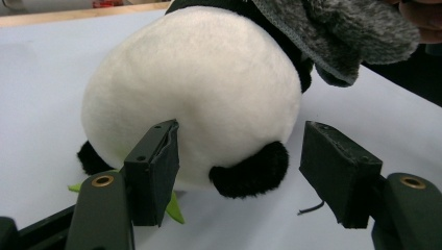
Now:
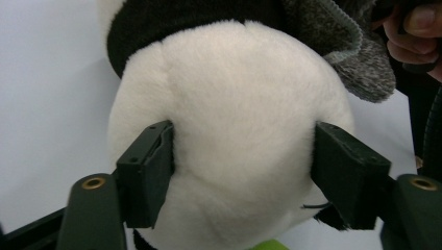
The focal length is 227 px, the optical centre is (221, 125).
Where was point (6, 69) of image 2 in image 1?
[96, 66]
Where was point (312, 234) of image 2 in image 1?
[327, 223]
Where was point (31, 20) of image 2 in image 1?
[116, 39]
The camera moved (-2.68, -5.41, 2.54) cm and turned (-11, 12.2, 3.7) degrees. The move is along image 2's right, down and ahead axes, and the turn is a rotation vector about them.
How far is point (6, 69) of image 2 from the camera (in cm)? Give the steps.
Match in image 1: (96, 66)
Lens distortion: small
Corrected for the turn = (96, 66) rotated by (11, -12.2, -3.7) degrees = (3, 14)
Disparity in y = 14 - 69 = -55 px
Pixels from centre = 14 - 125 = -111 px
Depth = (focal length * move down - pixels from centre * move ahead) / disparity = (227 * (-5.41) - (-111) * 2.54) / (-55) = (-1228.07 - (-281.94)) / (-55) = -946.13 / (-55) = 17.2 cm
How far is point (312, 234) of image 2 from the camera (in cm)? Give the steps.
Match in image 1: (327, 223)
Lens distortion: small
Corrected for the turn = (327, 223) rotated by (11, -12.2, -3.7) degrees = (272, 165)
Disparity in y = 165 - 234 = -69 px
Pixels from centre = 165 - 125 = 40 px
Depth = (focal length * move down - pixels from centre * move ahead) / disparity = (227 * (-5.41) - 40 * 2.54) / (-69) = (-1228.07 - 101.6) / (-69) = -1329.67 / (-69) = 19.3 cm
